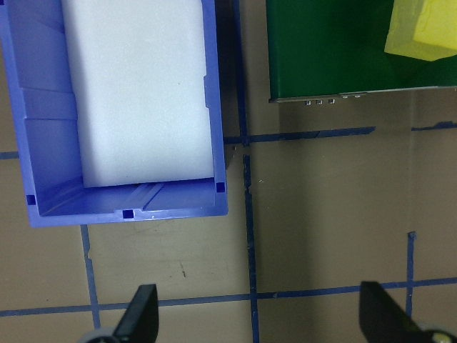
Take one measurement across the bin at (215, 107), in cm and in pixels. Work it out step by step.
True span ≈ 20.0 cm
Opposite edges: (13, 114), (220, 101)
Span in the image = √((220 - 13)² + (114 - 101)²) = 207 px
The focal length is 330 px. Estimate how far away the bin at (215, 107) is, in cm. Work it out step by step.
Depth = focal length · true span / span in the image = 330 · 20.0 / 207 = 31.9 cm
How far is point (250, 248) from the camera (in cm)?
48.5
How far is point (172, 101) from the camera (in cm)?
41.9
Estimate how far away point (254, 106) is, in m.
0.452
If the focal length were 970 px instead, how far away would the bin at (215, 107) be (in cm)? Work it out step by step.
Depth = focal length · true span / span in the image = 970 · 20.0 / 207 = 93.7 cm
